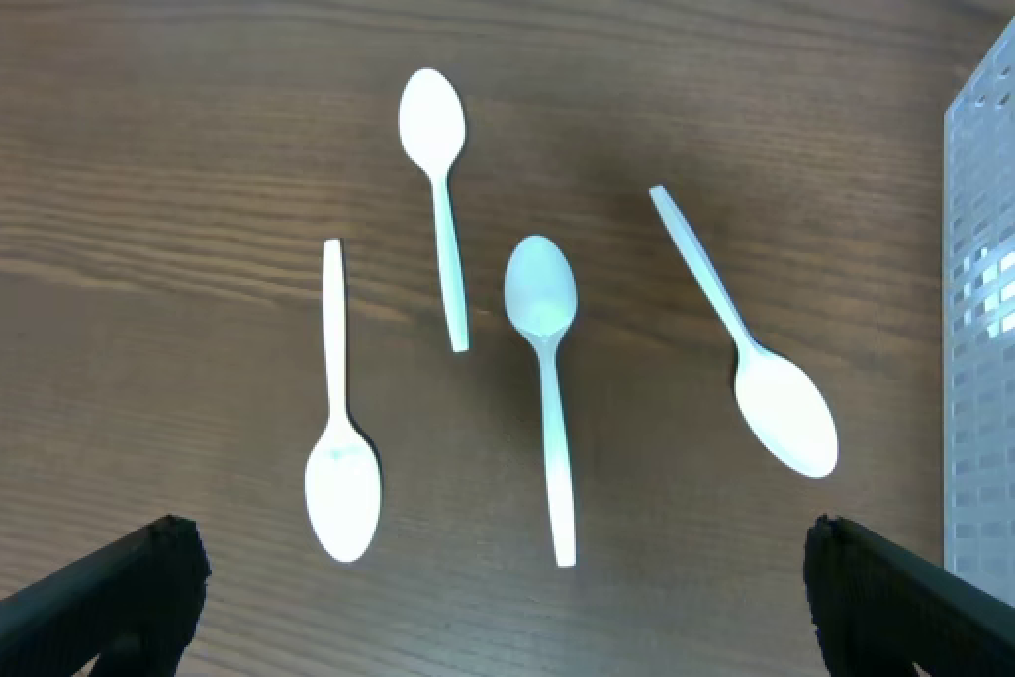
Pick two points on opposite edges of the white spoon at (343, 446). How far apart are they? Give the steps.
True span ~ 15.6 cm
Endpoints: (343, 262), (343, 561)
Span in pixels = 561 - 262 = 299 px
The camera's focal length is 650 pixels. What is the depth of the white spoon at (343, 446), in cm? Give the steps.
Distance = focal length * true span / span in pixels = 650 * 15.6 / 299 = 33.9 cm
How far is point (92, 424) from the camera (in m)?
0.341
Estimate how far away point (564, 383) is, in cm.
32.3
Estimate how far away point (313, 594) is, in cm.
30.2
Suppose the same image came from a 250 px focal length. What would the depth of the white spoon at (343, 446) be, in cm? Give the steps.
Distance = focal length * true span / span in pixels = 250 * 15.6 / 299 = 13.0 cm
